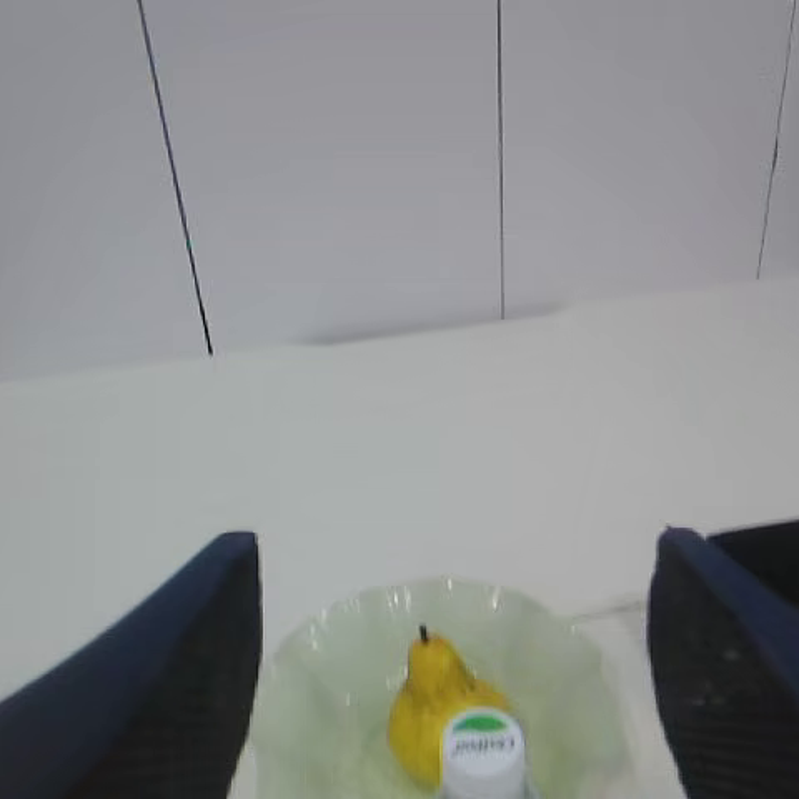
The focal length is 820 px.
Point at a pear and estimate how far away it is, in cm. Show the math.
Location: (441, 689)
Endpoints: (390, 747), (466, 667)
Apparent span = √((466 - 390)² + (747 - 667)²) = 110 px
Physical span ≈ 6.4 cm
Distance from the camera = focal length · physical span / apparent span = 820 · 6.4 / 110 = 47.7 cm
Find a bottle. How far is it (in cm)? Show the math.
Location: (485, 766)
Endpoints: (443, 753), (525, 753)
Apparent span = 525 - 443 = 82 px
Physical span ≈ 3.0 cm
Distance from the camera = focal length · physical span / apparent span = 820 · 3.0 / 82 = 30.0 cm
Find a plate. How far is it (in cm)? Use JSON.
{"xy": [330, 683], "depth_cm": 53.2}
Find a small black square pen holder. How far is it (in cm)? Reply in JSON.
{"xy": [793, 556], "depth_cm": 50.7}
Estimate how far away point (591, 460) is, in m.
0.801
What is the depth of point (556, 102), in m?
1.021
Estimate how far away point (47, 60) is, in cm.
88.3
